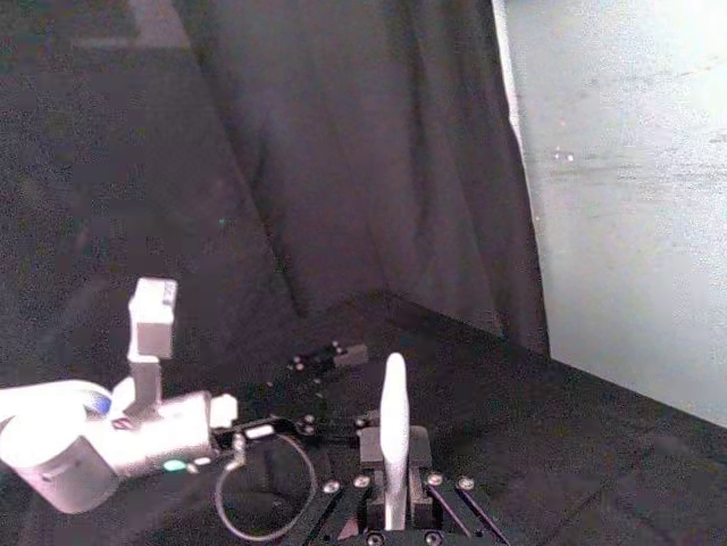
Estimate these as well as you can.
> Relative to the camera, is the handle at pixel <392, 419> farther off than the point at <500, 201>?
no
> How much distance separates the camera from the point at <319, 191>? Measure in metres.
about 0.836 m
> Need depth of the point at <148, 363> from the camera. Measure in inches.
about 12.2 in
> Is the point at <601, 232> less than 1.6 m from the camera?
yes
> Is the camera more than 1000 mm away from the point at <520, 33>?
no
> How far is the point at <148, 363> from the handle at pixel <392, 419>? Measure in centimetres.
about 22.8 cm
